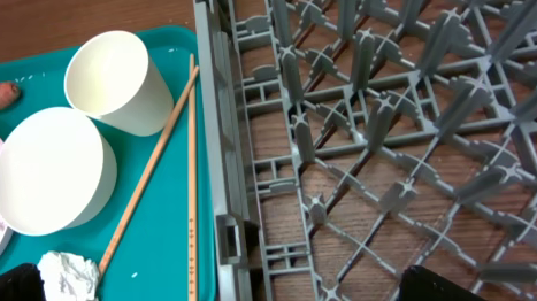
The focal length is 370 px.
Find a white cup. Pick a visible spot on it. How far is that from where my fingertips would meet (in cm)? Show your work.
Where the fingertips would meet: at (219, 284), depth ≈ 9.5 cm
White cup: at (116, 90), depth ≈ 34.7 cm
Ahead = object depth - fingertip depth = 34.7 - 9.5 = 25.2 cm
Right of the fingertips ≈ -9.6 cm
Down from the fingertips ≈ -8.8 cm
Distance = √(ahead² + right² + down²) = √(25.2² + (-9.6)² + (-8.8)²) = 28.4 cm
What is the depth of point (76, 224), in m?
0.329
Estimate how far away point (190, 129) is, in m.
0.357
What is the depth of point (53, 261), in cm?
34.0
